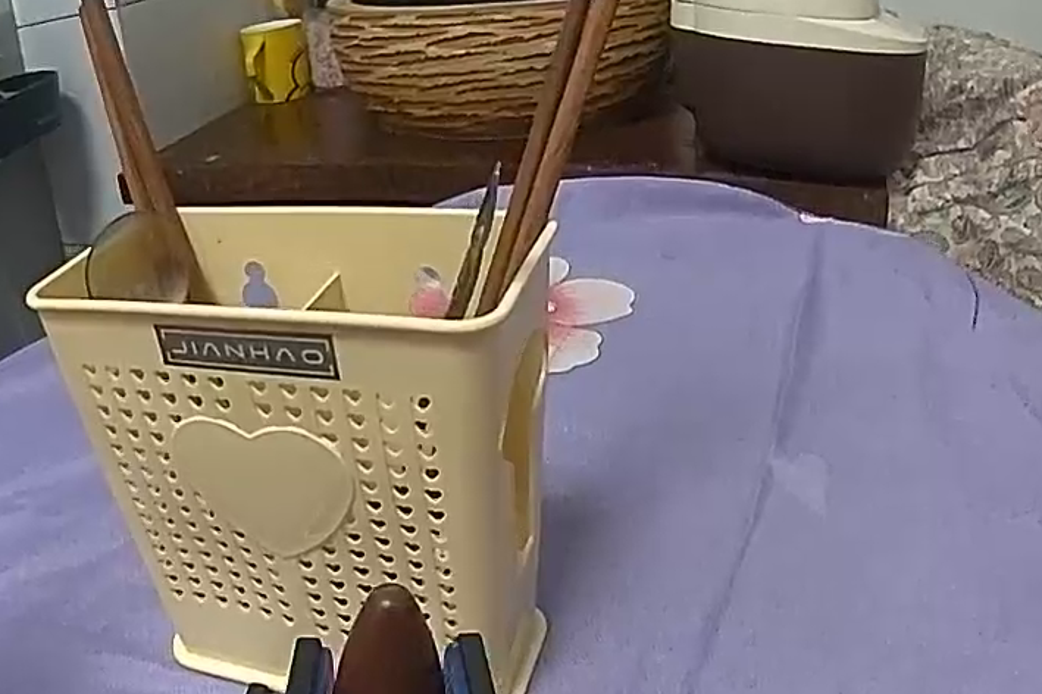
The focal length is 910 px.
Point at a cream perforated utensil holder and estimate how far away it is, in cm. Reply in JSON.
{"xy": [331, 444], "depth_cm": 23.5}
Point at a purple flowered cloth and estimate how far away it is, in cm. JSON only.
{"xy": [895, 590], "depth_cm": 30.9}
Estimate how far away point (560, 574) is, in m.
0.347
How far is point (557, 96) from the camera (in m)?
0.233
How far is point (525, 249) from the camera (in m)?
0.243
